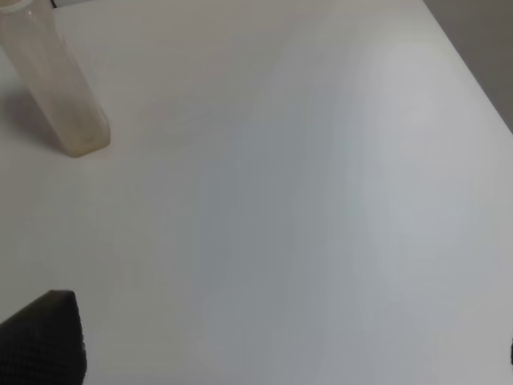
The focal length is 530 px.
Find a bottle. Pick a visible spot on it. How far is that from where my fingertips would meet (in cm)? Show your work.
Where the fingertips would meet: at (303, 342), depth ~ 12.0 cm
Bottle: at (55, 82), depth ~ 43.0 cm
Forward = object depth - fingertip depth = 43.0 - 12.0 = 31.0 cm
Right of the fingertips ~ -18.5 cm
Down from the fingertips ~ -12.9 cm
Distance = sqrt(forward**2 + right**2 + down**2) = sqrt(31.0**2 + (-18.5)**2 + (-12.9)**2) = 38.3 cm
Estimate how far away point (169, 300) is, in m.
0.38
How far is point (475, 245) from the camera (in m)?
0.39
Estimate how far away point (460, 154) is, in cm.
44.6
